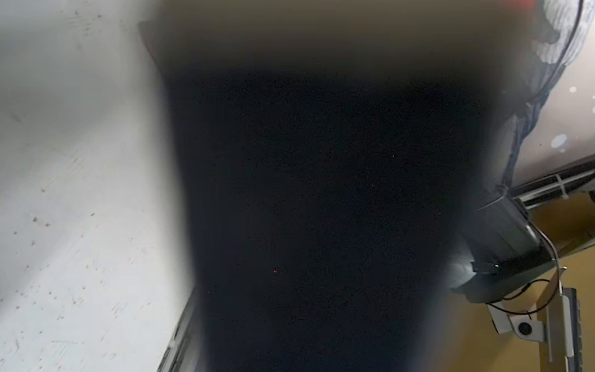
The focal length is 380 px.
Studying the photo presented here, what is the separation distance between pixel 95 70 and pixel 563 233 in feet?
2.872

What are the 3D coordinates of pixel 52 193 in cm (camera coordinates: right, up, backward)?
(-20.1, -0.5, -30.1)

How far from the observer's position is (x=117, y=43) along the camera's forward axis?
449 millimetres

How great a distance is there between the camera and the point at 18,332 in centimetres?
24.4

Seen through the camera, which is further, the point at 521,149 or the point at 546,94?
the point at 521,149

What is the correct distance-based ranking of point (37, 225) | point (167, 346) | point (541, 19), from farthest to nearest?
point (541, 19) → point (167, 346) → point (37, 225)

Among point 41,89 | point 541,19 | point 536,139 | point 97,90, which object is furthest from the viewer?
point 536,139

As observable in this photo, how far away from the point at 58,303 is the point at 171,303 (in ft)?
0.401

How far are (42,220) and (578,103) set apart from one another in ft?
2.604

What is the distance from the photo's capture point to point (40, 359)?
251 millimetres

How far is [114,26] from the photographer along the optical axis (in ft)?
1.492

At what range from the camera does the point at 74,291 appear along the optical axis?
291 mm

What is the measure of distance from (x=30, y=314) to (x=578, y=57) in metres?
0.790

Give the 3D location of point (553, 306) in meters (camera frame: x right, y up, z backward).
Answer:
(0.422, -0.187, -0.654)

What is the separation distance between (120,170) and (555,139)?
72.7 centimetres

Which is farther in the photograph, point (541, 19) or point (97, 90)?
point (541, 19)

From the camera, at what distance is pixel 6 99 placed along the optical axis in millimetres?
292

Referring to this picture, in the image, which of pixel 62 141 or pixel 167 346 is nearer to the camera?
pixel 62 141

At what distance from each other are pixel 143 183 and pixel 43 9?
0.186 m

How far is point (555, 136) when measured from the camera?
70.5 centimetres

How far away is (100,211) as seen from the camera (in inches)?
13.37

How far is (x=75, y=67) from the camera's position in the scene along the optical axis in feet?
1.223

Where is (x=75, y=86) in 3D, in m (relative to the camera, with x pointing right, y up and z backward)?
(-0.221, 0.093, -0.365)
